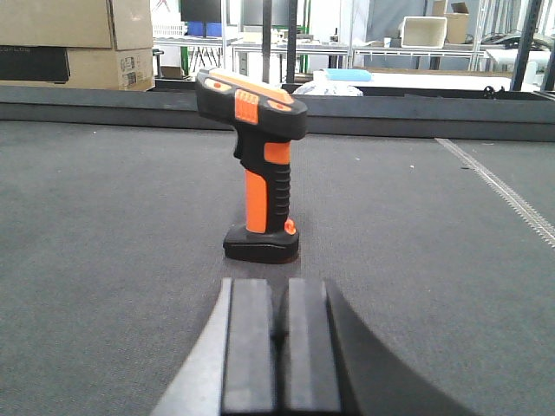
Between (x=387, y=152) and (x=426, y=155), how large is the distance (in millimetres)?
71

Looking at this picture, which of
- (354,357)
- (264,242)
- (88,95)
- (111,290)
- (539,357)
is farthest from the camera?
(88,95)

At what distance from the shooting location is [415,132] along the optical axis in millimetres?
940

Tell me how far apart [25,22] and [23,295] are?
0.800m

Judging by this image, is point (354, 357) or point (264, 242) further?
point (264, 242)

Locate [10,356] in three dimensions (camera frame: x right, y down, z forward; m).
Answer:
(-0.194, 0.118, 0.315)

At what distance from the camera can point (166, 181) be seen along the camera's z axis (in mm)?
662

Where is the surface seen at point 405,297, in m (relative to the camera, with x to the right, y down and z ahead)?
(0.116, 0.093, 0.391)

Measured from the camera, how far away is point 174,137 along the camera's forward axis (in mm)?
905

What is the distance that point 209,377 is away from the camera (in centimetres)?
8.1

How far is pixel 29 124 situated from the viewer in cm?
96.7

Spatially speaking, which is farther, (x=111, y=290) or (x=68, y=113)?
(x=68, y=113)

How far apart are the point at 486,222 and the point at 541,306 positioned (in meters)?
0.175

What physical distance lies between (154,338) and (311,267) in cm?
16.9

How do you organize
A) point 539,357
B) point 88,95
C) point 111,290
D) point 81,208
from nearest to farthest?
point 539,357
point 111,290
point 81,208
point 88,95

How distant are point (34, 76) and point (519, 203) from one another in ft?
3.367

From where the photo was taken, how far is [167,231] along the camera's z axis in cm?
50.6

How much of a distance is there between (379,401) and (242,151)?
0.356 meters

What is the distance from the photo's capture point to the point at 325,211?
56.5cm

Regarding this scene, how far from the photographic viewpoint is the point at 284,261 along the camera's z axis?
0.440 meters

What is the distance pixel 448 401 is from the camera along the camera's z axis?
7.1cm

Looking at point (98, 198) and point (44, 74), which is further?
point (44, 74)

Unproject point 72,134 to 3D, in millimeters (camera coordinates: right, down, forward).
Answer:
(-428, -127, 903)
